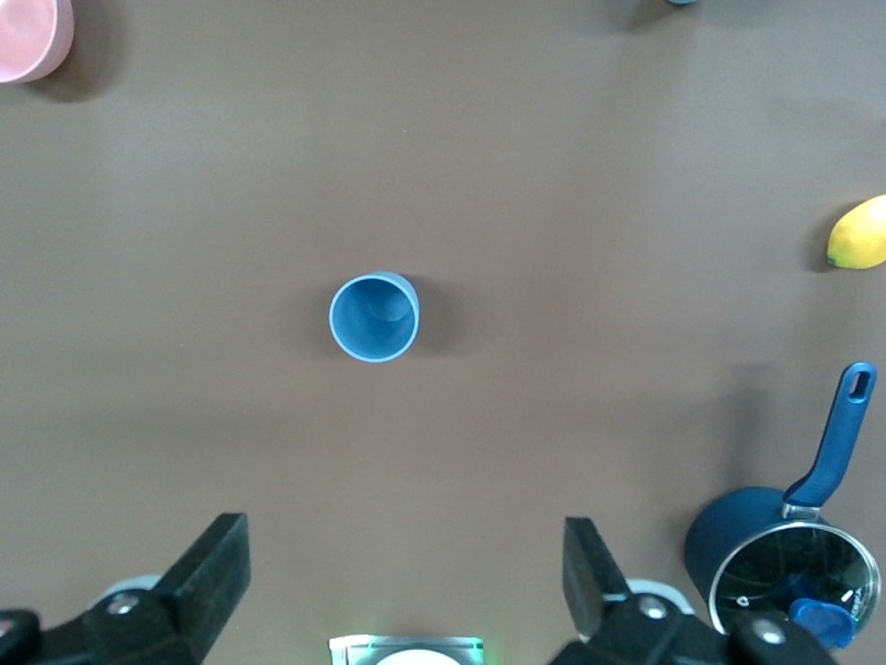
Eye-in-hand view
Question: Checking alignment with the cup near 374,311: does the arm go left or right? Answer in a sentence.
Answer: In the photo, the cup near 374,311 is found to the left of the gripper.

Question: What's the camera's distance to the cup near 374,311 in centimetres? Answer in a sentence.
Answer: Along the camera's viewing axis, the cup near 374,311 is 57.9 centimeters out.

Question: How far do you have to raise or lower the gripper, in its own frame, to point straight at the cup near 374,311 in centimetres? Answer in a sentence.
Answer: The up/down move of the end effector in its own frame that lines it up with the cup near 374,311 is 3.7 centimeters up.

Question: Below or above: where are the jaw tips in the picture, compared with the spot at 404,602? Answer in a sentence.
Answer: In the picture, the jaw tips are above the spot at 404,602.

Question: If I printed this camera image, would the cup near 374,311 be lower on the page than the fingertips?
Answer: No.

